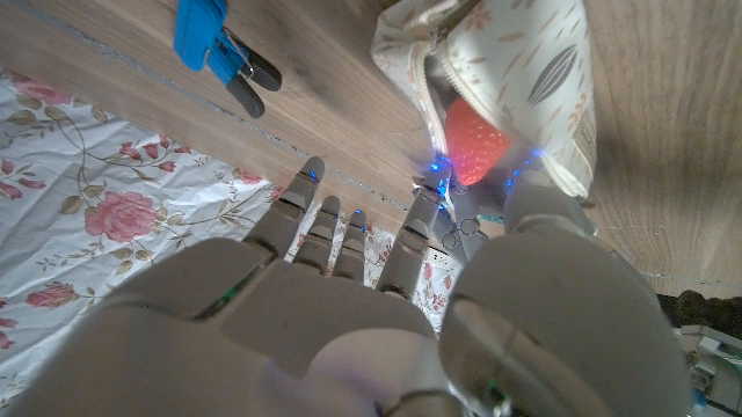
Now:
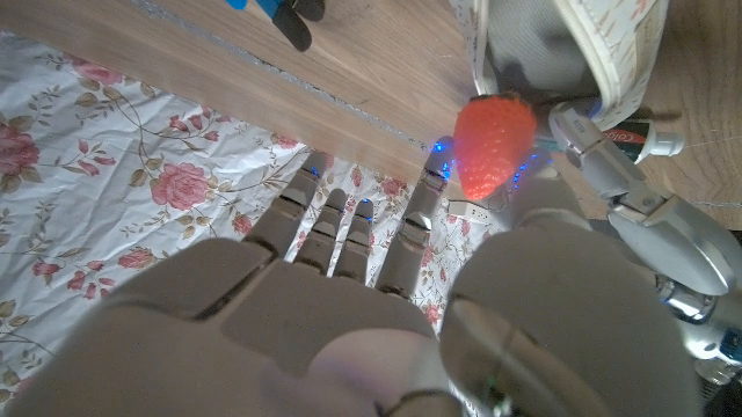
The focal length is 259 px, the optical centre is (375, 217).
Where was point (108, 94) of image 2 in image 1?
[50, 114]
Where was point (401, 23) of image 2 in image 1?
[355, 104]
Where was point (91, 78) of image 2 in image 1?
[32, 95]
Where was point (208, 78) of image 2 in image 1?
[166, 113]
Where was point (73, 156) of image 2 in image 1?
out of view
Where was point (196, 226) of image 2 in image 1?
[134, 260]
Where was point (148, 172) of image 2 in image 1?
[85, 199]
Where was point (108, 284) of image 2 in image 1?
[7, 326]
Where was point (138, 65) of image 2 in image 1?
[89, 91]
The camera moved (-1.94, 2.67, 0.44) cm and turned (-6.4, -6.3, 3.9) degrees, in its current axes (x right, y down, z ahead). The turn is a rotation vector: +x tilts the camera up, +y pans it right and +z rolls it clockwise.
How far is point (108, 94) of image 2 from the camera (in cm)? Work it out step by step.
In image 1: (50, 114)
Lens distortion: small, but non-square pixels can throw off triangulation
Estimated depth: about 40.1 cm
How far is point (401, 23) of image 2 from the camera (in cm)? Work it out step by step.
In image 1: (355, 104)
Lens distortion: small, but non-square pixels can throw off triangulation
Estimated depth: about 18.6 cm
